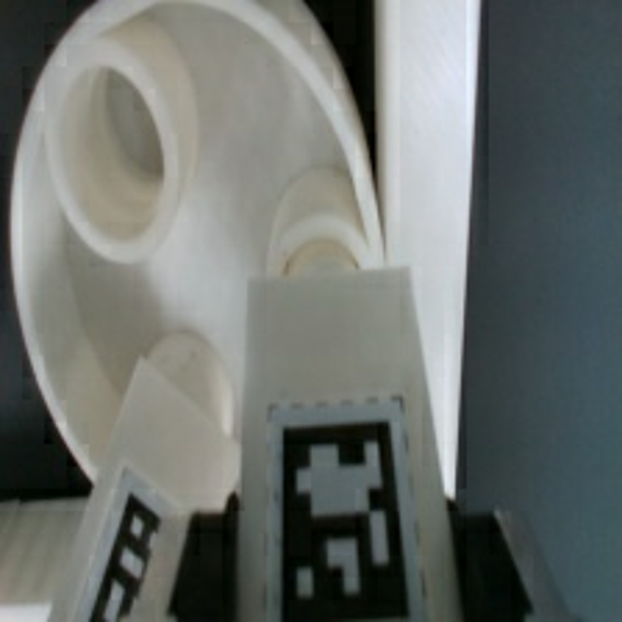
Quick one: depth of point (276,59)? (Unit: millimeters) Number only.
122

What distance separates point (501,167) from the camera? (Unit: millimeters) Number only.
135

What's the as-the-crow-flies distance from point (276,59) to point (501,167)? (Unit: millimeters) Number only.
71

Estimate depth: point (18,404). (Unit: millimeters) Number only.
167

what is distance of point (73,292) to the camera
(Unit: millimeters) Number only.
138

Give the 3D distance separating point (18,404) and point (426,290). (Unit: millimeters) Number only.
153

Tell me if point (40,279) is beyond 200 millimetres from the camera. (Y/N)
N

